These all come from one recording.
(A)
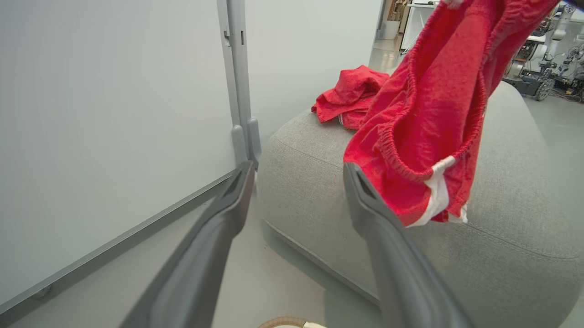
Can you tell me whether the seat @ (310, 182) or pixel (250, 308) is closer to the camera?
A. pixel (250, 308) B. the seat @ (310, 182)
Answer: B
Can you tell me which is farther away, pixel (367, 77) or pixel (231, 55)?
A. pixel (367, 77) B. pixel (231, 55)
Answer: B
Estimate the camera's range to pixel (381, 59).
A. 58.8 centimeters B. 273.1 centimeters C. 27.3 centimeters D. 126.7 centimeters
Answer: B
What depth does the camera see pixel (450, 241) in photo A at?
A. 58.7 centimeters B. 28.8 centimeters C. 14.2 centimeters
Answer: B
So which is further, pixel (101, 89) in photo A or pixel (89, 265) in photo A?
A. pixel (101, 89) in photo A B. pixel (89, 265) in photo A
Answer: B
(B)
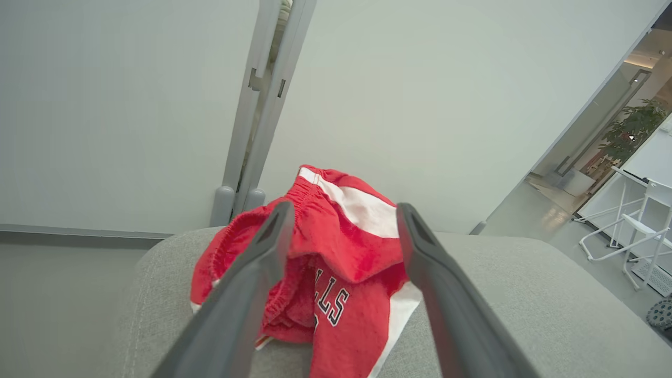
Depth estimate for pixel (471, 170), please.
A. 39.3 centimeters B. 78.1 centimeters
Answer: B
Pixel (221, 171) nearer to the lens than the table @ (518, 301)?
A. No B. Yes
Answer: A
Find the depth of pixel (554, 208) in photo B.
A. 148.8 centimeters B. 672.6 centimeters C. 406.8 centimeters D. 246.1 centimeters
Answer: D
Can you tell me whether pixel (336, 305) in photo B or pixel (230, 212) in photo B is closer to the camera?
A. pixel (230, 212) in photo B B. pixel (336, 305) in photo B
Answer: B
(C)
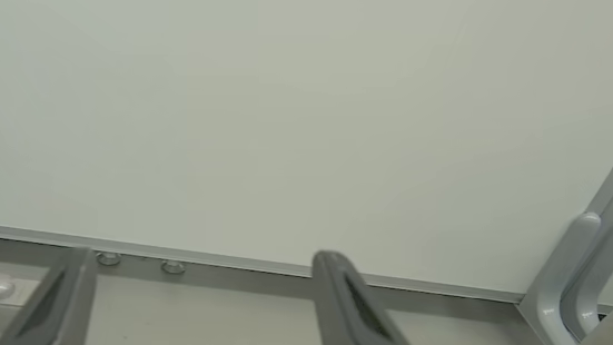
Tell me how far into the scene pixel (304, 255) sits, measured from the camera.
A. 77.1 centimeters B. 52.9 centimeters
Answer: A
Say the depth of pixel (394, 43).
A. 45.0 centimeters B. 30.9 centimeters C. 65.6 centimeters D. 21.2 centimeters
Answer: C
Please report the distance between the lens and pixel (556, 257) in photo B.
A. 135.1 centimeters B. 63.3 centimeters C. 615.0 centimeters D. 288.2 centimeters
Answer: B
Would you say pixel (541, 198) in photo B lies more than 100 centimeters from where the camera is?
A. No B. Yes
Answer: B
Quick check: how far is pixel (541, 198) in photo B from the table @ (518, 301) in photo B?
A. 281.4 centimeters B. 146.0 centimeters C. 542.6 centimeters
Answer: A
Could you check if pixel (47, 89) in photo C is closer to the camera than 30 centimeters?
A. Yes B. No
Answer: B
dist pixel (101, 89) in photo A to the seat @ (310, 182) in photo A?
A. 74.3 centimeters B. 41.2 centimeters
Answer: B
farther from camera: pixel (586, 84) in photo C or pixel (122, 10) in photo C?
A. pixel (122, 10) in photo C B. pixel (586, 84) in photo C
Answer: B
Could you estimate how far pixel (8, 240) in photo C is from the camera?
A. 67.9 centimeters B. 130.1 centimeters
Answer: A
